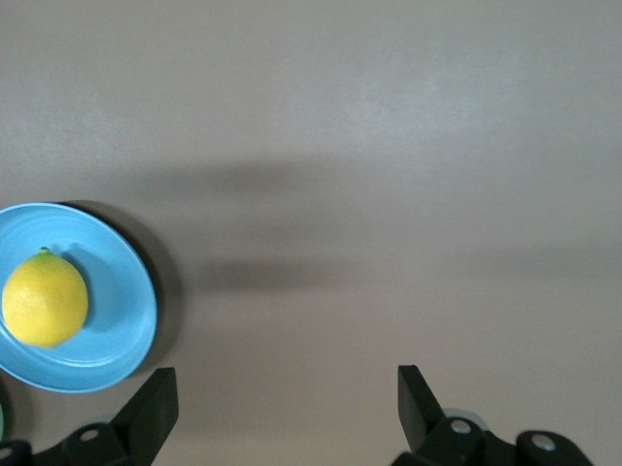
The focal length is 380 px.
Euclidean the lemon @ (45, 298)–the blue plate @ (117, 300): 64mm.
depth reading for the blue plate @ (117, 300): 383mm.
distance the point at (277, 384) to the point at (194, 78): 314mm.
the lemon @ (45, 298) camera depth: 334mm.
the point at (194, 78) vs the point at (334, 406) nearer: The point at (194, 78).
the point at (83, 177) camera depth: 362mm.
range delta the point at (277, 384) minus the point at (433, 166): 61mm.
